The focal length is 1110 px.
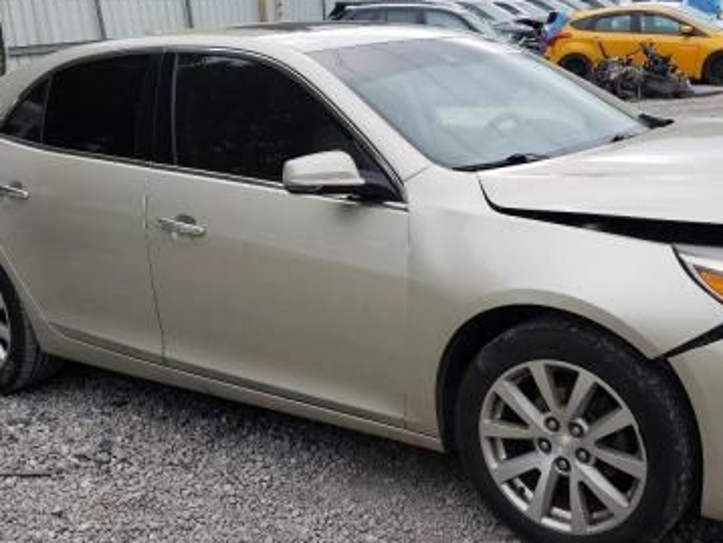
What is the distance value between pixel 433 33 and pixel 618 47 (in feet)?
50.4

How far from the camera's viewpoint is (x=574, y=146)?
3.97 metres

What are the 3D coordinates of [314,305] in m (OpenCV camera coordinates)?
(-0.16, 0.12, 3.75)

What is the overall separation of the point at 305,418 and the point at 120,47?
1.66m

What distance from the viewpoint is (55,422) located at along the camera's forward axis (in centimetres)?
479

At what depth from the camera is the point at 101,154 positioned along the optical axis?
175 inches

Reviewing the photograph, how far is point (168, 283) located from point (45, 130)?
3.23 feet

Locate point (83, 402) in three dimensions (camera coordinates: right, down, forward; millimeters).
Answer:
(-1228, 585, 4996)

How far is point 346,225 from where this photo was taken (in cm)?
365

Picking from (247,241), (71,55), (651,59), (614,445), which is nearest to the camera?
(614,445)

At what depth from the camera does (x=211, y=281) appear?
13.3 feet

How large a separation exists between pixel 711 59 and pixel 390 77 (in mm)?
17083

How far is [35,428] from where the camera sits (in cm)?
473

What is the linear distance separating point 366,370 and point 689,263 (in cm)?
116

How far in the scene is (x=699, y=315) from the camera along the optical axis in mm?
2951

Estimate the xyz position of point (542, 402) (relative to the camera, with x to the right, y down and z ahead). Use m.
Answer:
(0.54, 0.39, 3.30)

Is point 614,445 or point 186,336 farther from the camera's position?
point 186,336

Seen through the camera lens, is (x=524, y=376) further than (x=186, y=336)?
No

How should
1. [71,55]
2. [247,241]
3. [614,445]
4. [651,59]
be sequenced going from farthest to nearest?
[651,59] > [71,55] > [247,241] > [614,445]

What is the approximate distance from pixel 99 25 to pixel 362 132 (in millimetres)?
17997

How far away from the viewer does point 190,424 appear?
467cm

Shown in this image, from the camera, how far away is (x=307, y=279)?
375cm
